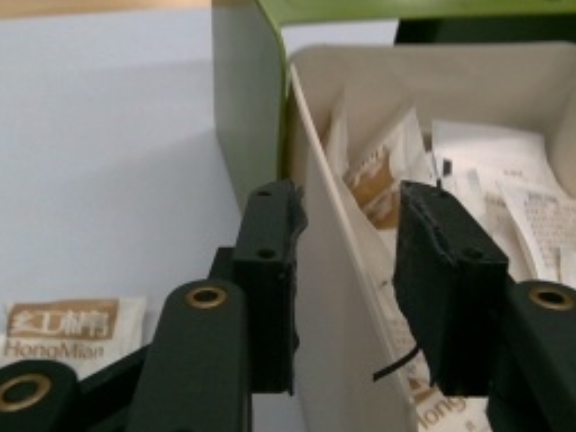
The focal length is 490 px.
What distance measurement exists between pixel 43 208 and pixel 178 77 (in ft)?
0.473

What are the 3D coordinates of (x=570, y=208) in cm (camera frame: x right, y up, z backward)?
(10.8, 0.3, -18.3)

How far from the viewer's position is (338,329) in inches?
5.06

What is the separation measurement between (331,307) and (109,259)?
0.501ft

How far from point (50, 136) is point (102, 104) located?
0.043 m

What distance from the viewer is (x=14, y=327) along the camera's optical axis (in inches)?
7.92

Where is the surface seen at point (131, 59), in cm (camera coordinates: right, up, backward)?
(-11.8, 11.8, -36.9)

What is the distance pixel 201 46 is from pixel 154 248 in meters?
0.208

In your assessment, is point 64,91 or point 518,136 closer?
point 518,136

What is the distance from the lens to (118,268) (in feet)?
0.792

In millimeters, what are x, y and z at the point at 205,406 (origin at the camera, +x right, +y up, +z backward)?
(-9, -20, -52)

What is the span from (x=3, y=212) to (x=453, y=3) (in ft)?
0.784

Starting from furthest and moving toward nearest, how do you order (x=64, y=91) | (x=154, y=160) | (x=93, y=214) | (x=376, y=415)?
(x=64, y=91), (x=154, y=160), (x=93, y=214), (x=376, y=415)

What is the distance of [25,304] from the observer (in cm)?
21.1

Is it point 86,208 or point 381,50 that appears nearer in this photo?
point 381,50

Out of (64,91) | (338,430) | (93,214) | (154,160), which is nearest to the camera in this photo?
(338,430)

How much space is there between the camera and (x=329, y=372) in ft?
0.490

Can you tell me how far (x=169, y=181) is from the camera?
285 mm

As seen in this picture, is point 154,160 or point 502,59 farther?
point 154,160

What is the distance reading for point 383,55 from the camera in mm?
180

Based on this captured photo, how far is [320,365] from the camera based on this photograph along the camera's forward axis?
0.161m

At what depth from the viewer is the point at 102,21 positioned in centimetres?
40.6

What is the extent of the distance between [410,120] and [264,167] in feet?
0.194
